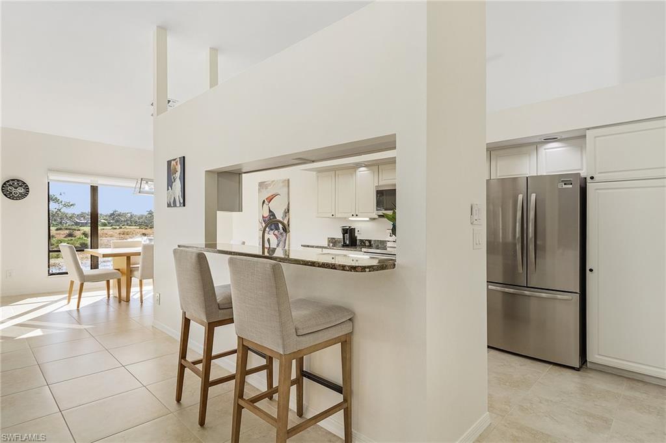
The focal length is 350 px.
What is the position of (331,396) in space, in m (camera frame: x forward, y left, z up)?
(2.11, 0.01, -1.04)

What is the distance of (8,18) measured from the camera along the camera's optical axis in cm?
311

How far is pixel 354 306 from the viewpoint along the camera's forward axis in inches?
77.7

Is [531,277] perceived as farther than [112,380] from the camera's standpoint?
Yes

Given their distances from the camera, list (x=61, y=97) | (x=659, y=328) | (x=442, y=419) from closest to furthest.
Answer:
(x=442, y=419) < (x=659, y=328) < (x=61, y=97)

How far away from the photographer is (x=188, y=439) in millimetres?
2021

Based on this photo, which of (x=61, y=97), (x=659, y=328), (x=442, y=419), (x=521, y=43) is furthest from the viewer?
(x=61, y=97)

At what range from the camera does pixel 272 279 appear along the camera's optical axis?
1.63 m

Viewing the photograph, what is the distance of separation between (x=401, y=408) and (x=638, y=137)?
2.76 meters

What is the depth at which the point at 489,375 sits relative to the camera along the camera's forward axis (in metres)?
2.91

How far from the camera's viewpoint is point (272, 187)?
20.7ft

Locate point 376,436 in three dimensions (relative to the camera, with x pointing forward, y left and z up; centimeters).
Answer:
(187, -23, -113)

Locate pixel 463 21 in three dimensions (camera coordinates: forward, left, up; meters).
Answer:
(1.94, -0.71, 1.09)

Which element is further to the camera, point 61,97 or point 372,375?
point 61,97

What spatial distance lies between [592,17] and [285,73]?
249 cm

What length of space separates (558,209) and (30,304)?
22.2 ft

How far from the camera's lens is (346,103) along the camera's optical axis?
200cm

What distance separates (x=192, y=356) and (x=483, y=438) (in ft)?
7.96

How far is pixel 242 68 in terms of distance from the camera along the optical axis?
171 inches

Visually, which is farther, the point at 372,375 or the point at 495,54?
the point at 495,54

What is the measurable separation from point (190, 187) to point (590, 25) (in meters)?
3.72

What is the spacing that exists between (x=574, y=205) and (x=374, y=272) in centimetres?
218

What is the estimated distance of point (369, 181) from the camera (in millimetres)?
4855
